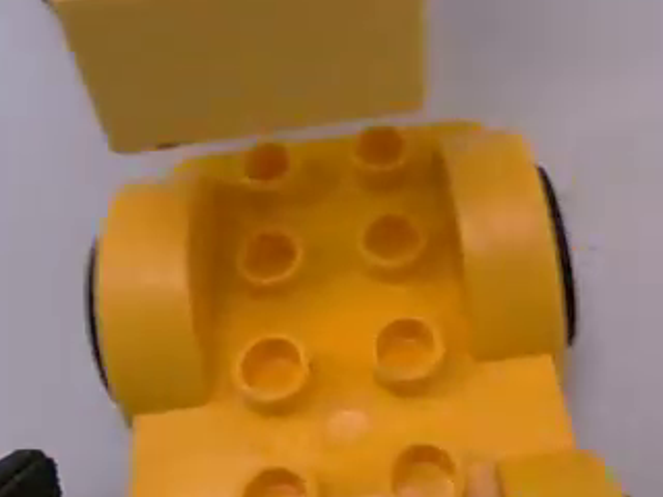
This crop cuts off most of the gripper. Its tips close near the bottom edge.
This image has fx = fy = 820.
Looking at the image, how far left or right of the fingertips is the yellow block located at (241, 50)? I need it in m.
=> Should be 0.019 m to the left.
